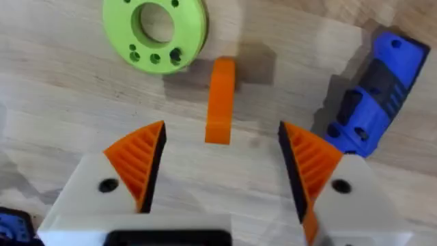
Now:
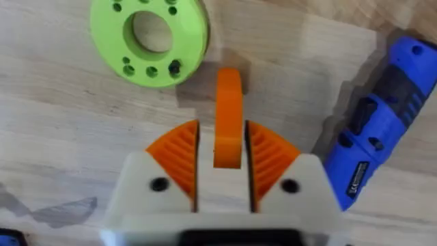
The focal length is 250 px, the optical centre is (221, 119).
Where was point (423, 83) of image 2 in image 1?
[403, 75]
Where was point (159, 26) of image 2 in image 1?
[163, 18]
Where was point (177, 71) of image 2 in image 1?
[178, 59]
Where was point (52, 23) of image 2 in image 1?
[70, 13]
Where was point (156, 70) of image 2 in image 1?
[158, 57]
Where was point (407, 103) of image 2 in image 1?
[390, 94]
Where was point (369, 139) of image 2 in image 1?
[355, 129]
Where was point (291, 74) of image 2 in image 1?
[283, 66]
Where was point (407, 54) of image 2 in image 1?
[387, 47]
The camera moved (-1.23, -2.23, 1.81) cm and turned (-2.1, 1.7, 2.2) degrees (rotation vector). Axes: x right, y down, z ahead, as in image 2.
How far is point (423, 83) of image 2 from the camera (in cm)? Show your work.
Same point in image 1: (403, 75)
Lens distortion: small
With the camera's turn undone = (403, 75) rotated by (2.1, -1.7, -2.2) degrees = (391, 60)
Shift in x = 391 - 423 = -32 px
Pixels from centre = 391 - 221 = 170 px
Depth = (focal length · move right - pixels from centre · move ahead) / shift = (250 · (-1.23) - 170 · 1.81) / (-32) = (-307.5 - 307.7) / (-32) = -615.2 / (-32) = 19.2 cm
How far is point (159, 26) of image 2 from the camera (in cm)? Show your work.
Same point in image 1: (163, 18)
Lens distortion: small
With the camera's turn undone = (163, 18) rotated by (2.1, -1.7, -2.2) degrees = (150, 9)
Shift in y = 9 - 26 = -17 px
Pixels from centre = 9 - 119 = -110 px
Depth = (focal length · move down - pixels from centre · move ahead) / shift = (250 · (-2.23) - (-110) · 1.81) / (-17) = (-557.5 - (-199.1)) / (-17) = -358.4 / (-17) = 21.1 cm
